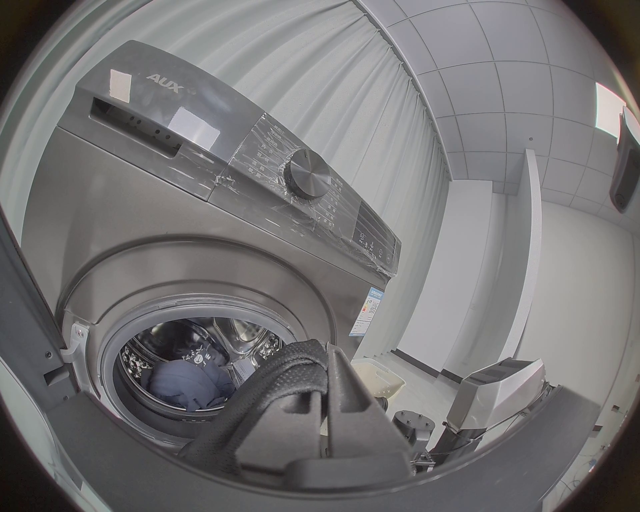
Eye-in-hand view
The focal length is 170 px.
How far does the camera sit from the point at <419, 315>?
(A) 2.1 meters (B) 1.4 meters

A

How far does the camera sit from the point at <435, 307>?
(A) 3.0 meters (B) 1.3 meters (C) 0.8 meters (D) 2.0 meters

D

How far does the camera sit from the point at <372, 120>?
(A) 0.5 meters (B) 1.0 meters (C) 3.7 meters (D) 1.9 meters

B

